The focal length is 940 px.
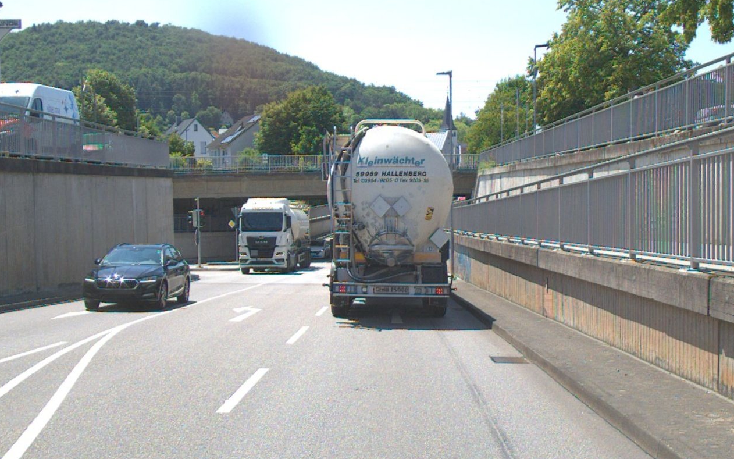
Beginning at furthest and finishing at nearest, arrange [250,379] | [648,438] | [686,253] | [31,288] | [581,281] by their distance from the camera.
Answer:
[31,288]
[581,281]
[250,379]
[686,253]
[648,438]

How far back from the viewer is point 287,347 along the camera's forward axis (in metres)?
14.1

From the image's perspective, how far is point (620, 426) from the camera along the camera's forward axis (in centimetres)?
807

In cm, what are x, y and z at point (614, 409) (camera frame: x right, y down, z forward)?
(220, 153, 827)

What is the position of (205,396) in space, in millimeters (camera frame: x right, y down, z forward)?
(-1629, 1603, 9515)

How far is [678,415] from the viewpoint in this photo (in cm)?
759

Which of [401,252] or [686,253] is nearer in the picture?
[686,253]

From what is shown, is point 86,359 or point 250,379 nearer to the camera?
point 250,379

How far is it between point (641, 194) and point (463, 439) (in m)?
5.26

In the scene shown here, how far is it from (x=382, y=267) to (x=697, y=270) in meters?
11.7

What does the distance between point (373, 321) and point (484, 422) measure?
10899 millimetres

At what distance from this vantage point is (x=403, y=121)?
1860 centimetres

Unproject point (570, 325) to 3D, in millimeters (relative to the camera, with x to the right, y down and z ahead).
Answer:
(3429, 1545, 15718)

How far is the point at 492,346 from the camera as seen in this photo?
47.4 feet

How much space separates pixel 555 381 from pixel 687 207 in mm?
2392

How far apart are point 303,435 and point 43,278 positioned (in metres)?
20.6

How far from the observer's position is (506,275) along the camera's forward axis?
24.1 meters

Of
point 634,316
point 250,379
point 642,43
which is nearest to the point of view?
point 250,379

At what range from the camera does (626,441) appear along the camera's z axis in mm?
7379

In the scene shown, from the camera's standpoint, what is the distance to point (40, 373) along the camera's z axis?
1128 centimetres

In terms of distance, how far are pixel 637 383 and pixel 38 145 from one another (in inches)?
835

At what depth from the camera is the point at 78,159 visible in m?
29.9

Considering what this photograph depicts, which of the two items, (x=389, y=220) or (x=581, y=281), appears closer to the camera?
(x=581, y=281)
